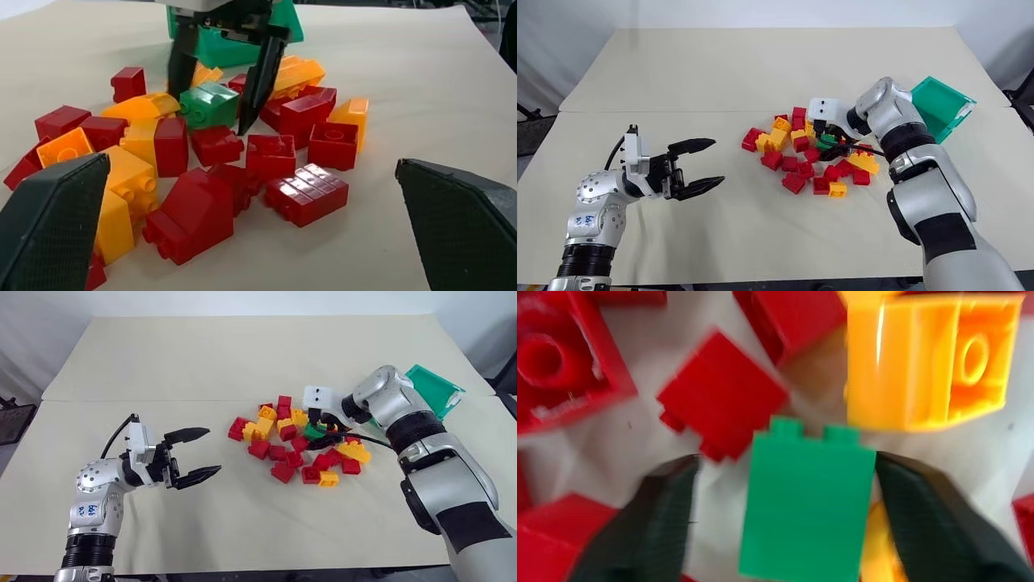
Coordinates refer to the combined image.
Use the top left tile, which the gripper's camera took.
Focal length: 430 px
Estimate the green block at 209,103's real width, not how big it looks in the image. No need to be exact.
~4 centimeters.
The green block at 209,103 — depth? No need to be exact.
~30 centimeters.
